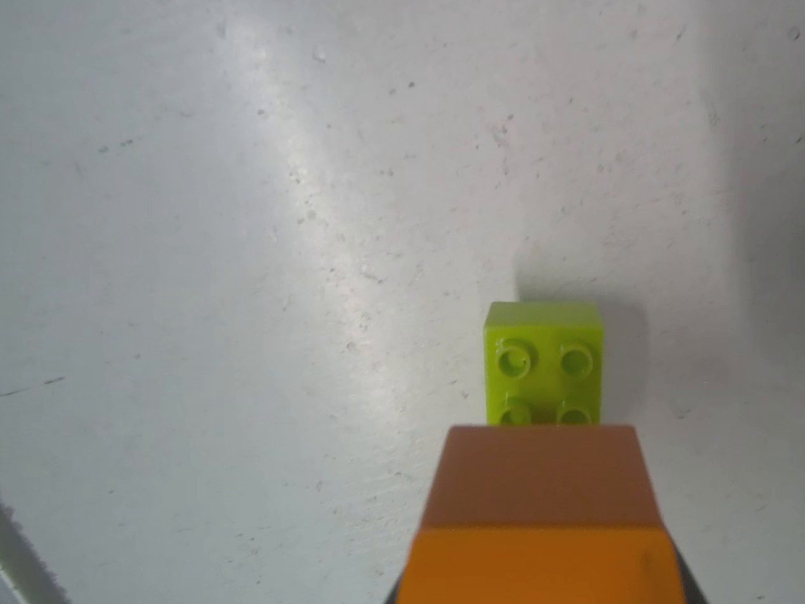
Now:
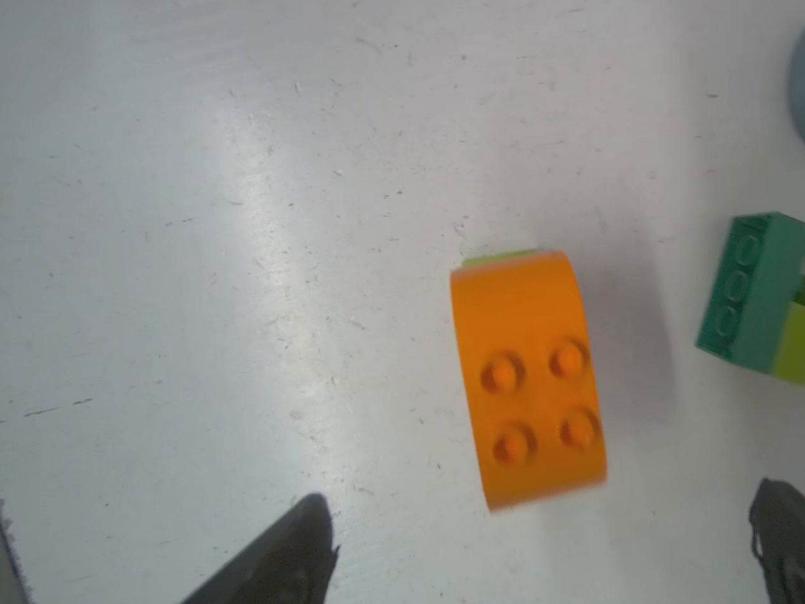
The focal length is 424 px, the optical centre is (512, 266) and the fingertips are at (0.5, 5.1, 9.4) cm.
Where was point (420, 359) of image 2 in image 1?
[457, 319]
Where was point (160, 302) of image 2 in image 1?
[116, 257]
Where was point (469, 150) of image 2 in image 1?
[512, 9]
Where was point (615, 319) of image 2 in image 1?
[720, 257]
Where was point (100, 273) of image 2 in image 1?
[33, 222]
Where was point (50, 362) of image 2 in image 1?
[4, 335]
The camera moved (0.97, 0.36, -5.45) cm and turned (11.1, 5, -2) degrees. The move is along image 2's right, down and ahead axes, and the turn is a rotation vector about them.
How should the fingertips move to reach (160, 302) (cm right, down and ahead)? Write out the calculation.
Same point in image 1: (116, 257)
Lens distortion: small
With the camera's turn undone = (116, 257) rotated by (-11.1, -5, 2) degrees = (34, 327)
Parallax in x = 34 - 160 = -126 px
Pixels from centre = 34 - 512 = -478 px
Depth = (focal length · move right - pixels from centre · move ahead) / parallax = (424 · 0.97 - (-478) · (-5.45)) / (-126) = (411.28 - 2605.1) / (-126) = -2193.82 / (-126) = 17.4 cm
Right of the camera ≈ -14.6 cm
Down from the camera ≈ 1.4 cm
From the fingertips = (right, down, depth) - fingertips = (-14.6, 1.4, 17.4) - (0.5, 5.1, 9.4) = (-15.1, -3.7, 8.0) cm
Would the fingertips close on that exact spot? no
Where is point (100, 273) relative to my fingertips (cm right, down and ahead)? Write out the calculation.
Same point in image 1: (33, 222)
Lens distortion: small
With the camera's turn undone = (33, 222) rotated by (-11.1, -5, 2) degrees = (-57, 285)
Parallax in x = -57 - 100 = -157 px
Pixels from centre = -57 - 512 = -569 px
Depth = (focal length · move right - pixels from centre · move ahead) / parallax = (424 · 0.97 - (-569) · (-5.45)) / (-157) = (411.28 - 3101.05) / (-157) = -2689.77 / (-157) = 17.1 cm
Right of the camera = (x - centre x) · depth / focal length = (100 - 512) · 17.1 / 424 = -16.6 cm
Down from the camera = (y - centre y) · depth / focal length = (273 - 266) · 17.1 / 424 = 0.3 cm
From the fingertips = (right, down, depth) - fingertips = (-16.6, 0.3, 17.1) - (0.5, 5.1, 9.4) = (-17.1, -4.8, 7.7) cm
Would the fingertips close on that exact spot? no
